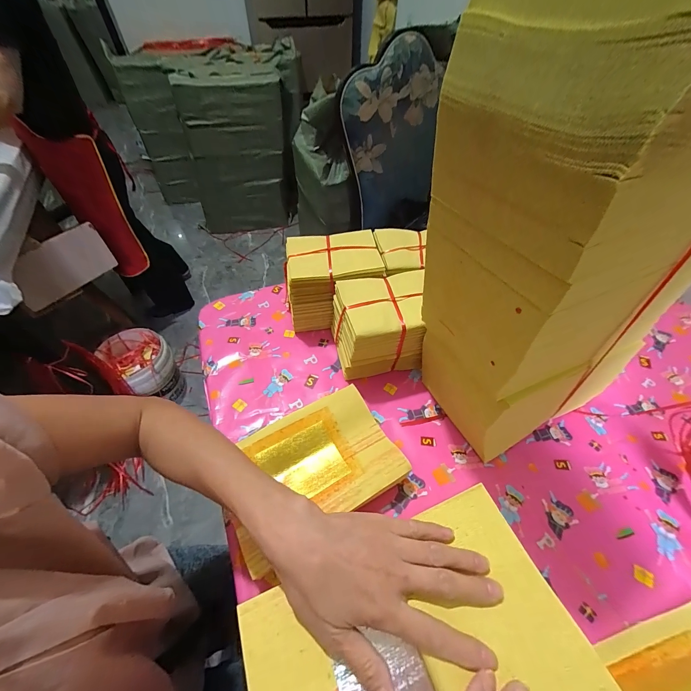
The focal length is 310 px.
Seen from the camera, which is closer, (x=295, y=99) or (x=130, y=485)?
(x=130, y=485)

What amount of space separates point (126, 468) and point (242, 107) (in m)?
1.753

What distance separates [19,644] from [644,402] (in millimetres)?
790

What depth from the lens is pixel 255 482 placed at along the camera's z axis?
10.87 inches

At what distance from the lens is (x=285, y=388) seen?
21.59 inches

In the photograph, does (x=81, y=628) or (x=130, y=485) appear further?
(x=130, y=485)

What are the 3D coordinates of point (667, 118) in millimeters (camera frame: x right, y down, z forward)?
(141, -99, 137)

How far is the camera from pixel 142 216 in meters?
2.130

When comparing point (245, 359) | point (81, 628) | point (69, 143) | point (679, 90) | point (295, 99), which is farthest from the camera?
point (295, 99)

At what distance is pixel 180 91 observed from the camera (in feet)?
5.312

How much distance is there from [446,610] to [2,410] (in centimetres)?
36.2

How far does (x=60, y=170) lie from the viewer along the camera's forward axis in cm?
105.7

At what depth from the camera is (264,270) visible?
5.813ft

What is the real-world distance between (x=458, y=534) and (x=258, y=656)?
0.594ft

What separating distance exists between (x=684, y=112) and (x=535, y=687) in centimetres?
34.7

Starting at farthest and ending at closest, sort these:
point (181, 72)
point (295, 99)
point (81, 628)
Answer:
point (295, 99)
point (181, 72)
point (81, 628)

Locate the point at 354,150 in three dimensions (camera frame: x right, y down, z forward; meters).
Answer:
(0.030, -0.659, 1.059)

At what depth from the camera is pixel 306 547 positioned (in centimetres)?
23.3

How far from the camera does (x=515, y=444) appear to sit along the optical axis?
0.484 m

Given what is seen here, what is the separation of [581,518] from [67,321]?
220.8 cm

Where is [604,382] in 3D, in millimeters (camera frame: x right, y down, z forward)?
(377, 54, 455)

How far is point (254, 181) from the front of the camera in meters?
1.846
